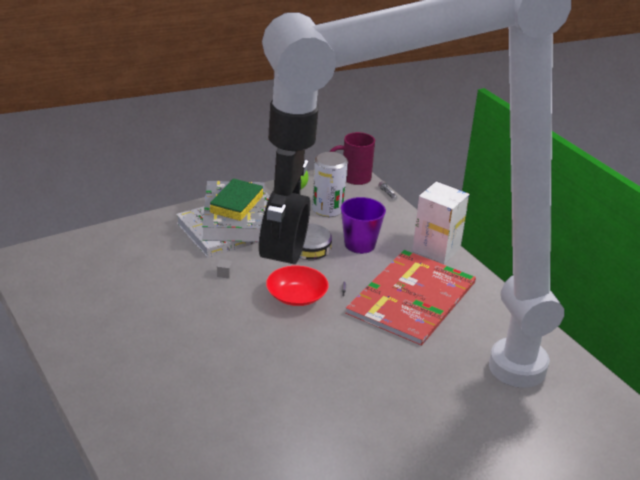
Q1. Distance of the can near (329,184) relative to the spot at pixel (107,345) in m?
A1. ~0.57 meters

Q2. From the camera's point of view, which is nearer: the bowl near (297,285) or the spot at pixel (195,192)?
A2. the bowl near (297,285)

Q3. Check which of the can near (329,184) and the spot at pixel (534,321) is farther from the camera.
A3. the can near (329,184)

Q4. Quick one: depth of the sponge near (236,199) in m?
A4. ~1.91 meters

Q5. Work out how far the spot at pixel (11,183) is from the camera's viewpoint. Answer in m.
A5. ~3.73 meters

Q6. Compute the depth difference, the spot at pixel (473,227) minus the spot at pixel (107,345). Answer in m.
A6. ~0.84 meters

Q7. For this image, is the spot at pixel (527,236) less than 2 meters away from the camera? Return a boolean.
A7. true

